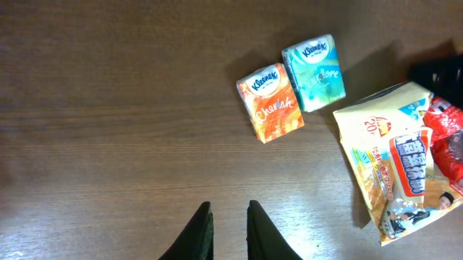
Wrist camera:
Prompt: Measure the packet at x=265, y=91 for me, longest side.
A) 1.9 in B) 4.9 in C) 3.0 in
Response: C

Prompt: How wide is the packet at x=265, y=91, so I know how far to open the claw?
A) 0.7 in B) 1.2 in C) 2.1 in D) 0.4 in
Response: C

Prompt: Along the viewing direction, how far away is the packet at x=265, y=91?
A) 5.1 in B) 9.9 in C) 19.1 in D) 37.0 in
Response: B

